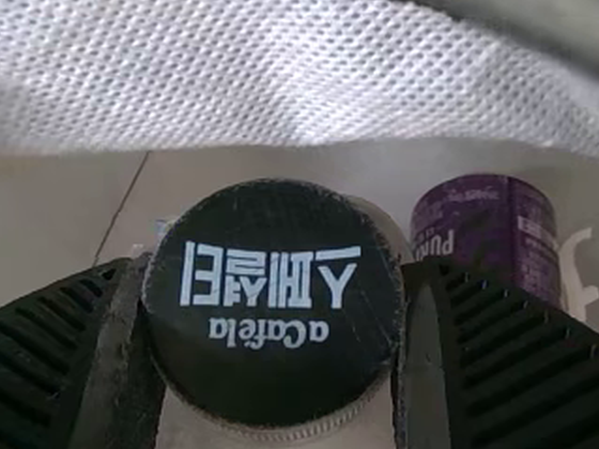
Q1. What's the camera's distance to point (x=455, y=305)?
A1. around 10.4 cm

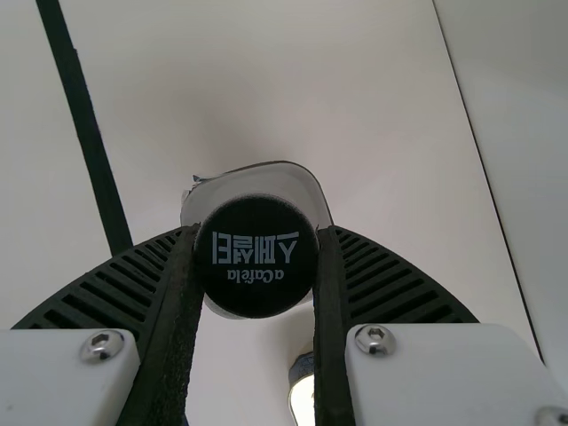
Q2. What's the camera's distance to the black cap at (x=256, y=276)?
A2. around 10.5 cm

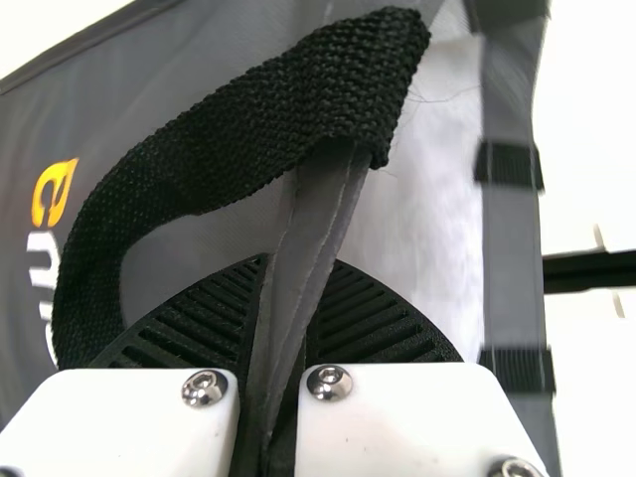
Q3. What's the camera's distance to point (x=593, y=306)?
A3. around 38.7 cm

